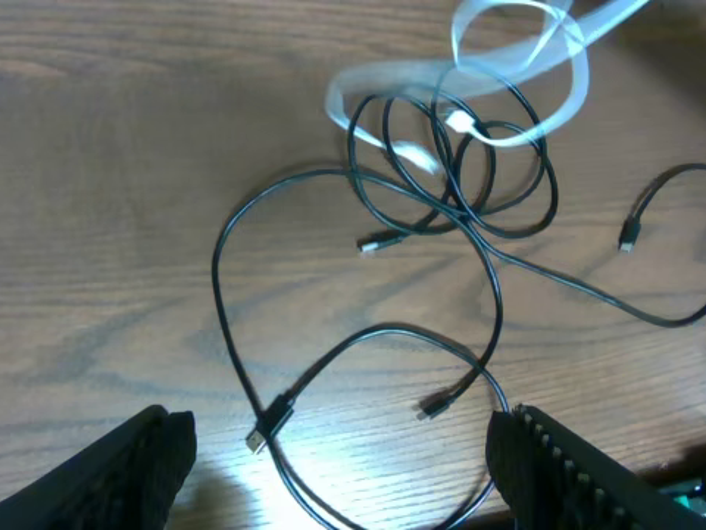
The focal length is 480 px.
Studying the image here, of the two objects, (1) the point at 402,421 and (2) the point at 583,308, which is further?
(2) the point at 583,308

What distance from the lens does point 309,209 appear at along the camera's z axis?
376 mm

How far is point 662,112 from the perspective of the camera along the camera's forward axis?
461mm

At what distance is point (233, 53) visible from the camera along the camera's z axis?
38.5 centimetres

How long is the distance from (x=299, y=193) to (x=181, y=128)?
10.3 cm

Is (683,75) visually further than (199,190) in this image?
Yes

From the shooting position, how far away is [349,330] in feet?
1.205

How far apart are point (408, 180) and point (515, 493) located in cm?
32.9

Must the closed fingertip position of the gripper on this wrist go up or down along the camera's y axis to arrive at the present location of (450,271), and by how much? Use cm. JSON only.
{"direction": "up", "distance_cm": 2.9}

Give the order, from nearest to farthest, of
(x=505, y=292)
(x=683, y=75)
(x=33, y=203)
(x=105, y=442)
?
(x=105, y=442) < (x=33, y=203) < (x=505, y=292) < (x=683, y=75)

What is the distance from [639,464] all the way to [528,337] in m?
0.140

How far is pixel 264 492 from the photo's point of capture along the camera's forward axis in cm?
33.7

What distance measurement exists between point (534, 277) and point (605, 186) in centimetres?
11.4

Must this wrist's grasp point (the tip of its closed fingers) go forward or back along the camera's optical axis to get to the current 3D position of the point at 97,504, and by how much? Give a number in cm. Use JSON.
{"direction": "back", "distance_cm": 3.2}

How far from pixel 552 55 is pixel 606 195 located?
0.459 feet

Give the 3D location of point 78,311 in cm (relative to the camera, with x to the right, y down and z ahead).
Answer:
(-19.4, 3.3, 33.1)

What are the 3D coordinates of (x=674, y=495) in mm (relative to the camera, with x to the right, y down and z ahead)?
(251, 180, 374)

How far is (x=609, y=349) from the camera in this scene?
1.340 ft

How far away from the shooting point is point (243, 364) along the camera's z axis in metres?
0.348

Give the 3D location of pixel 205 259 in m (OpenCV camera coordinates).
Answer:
(-0.110, -0.004, 0.354)

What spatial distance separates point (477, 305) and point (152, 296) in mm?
251

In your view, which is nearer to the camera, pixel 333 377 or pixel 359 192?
pixel 333 377

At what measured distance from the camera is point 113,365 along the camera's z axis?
33.0 cm

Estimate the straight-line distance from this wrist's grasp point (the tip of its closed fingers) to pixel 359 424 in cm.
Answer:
27.6

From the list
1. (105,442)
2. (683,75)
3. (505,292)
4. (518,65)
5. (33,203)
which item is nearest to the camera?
(105,442)

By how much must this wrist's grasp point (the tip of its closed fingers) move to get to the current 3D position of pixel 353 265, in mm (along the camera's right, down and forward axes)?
(3, -33, 281)

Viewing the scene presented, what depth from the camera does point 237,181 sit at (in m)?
0.369
